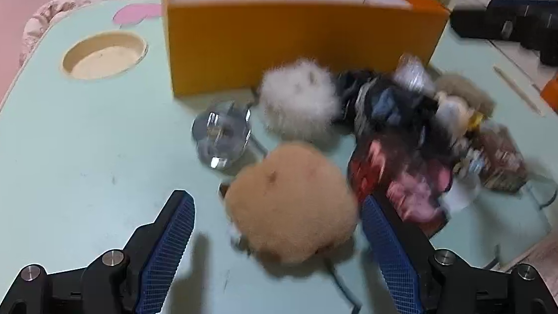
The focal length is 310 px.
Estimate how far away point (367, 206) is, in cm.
10.8
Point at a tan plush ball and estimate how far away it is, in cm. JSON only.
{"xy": [291, 205], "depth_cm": 11.8}
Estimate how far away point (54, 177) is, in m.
0.13
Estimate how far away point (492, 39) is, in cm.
11.8
